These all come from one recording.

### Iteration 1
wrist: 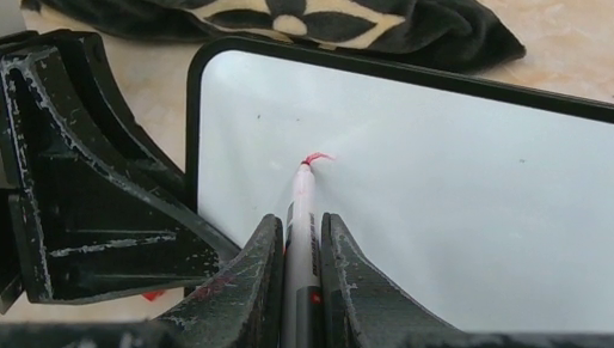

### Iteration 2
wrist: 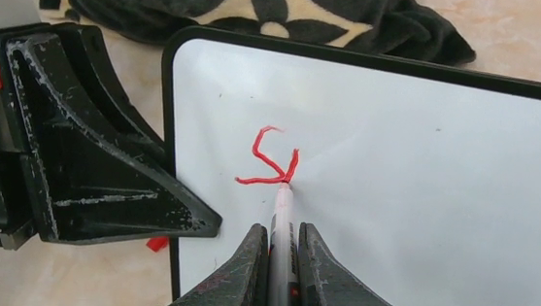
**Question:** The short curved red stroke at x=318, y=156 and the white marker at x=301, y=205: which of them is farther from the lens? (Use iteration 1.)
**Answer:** The farther one is the short curved red stroke.

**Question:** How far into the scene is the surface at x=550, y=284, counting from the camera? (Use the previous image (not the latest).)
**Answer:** Estimated at 7.4 inches.

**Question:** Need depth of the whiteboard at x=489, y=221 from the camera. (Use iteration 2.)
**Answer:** I'd say 6.5 inches.

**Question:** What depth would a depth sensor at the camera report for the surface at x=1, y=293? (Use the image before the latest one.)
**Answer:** That's 7.7 inches.

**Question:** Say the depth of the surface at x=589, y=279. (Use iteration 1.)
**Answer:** 7.1 inches, roughly.

